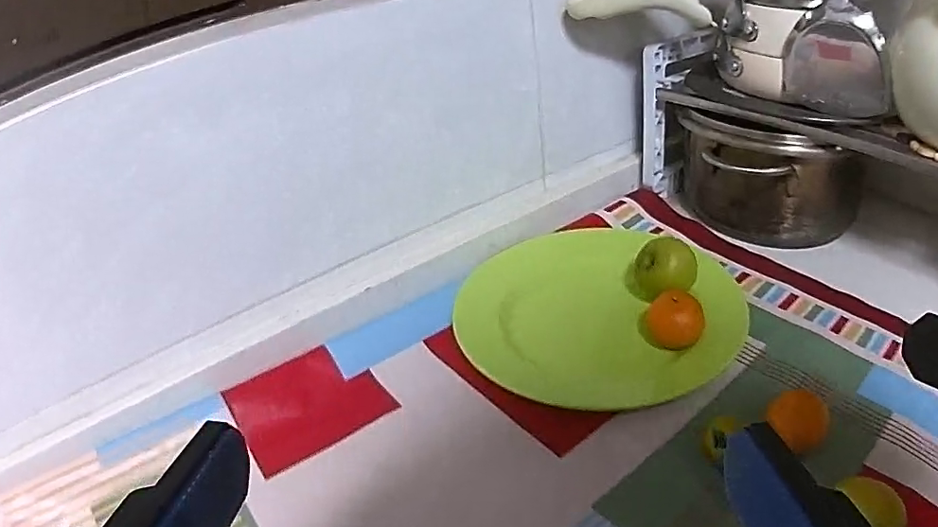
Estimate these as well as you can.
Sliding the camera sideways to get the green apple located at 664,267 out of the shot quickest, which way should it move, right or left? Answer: Left
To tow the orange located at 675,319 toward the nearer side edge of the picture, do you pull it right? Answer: Yes
